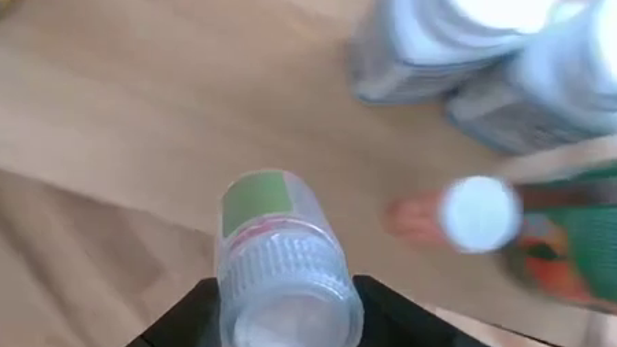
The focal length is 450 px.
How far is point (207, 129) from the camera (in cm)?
21.4
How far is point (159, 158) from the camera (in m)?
0.212
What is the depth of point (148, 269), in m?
0.353
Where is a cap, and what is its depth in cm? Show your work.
Position in the image: (480, 206)
Opposite edges: (440, 222), (519, 206)
Size in the image = sqrt((519 - 440)^2 + (222 - 206)^2) = 81 px
Actual size ≈ 3.0 cm
Distance from the camera = focal length * actual size / size in the image = 450 * 3.0 / 81 = 16.7 cm
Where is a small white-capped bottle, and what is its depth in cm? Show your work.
Position in the image: (572, 93)
Opposite edges: (549, 27), (613, 133)
Size in the image = sqrt((613 - 549)^2 + (133 - 27)^2) = 124 px
Actual size ≈ 4.6 cm
Distance from the camera = focal length * actual size / size in the image = 450 * 4.6 / 124 = 16.7 cm
